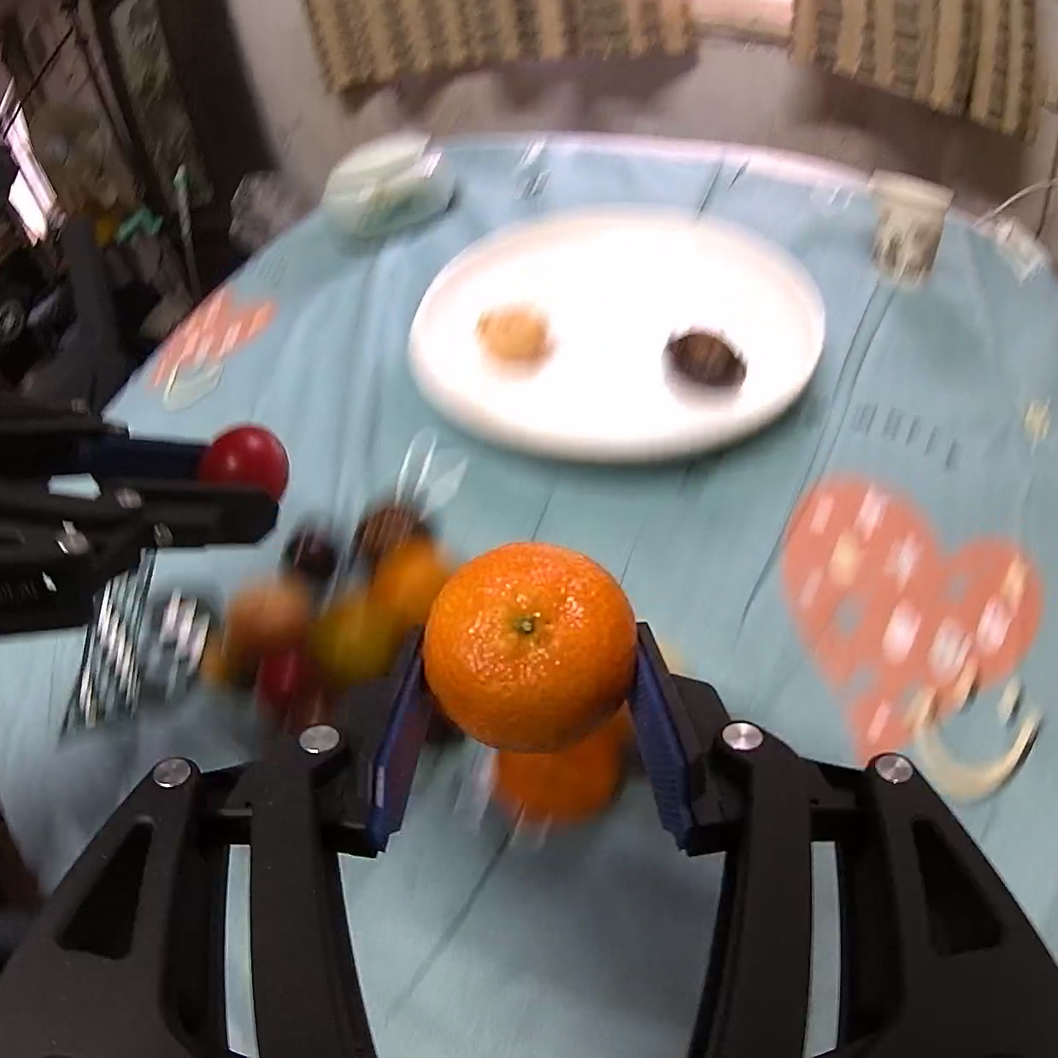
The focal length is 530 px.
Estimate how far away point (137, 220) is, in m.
1.18
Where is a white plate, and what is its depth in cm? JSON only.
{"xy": [623, 280], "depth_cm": 35.7}
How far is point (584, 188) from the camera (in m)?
0.47
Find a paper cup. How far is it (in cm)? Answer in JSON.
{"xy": [913, 207], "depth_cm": 27.1}
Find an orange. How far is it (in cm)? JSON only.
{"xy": [528, 650], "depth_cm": 9.3}
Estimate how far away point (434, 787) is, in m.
0.19
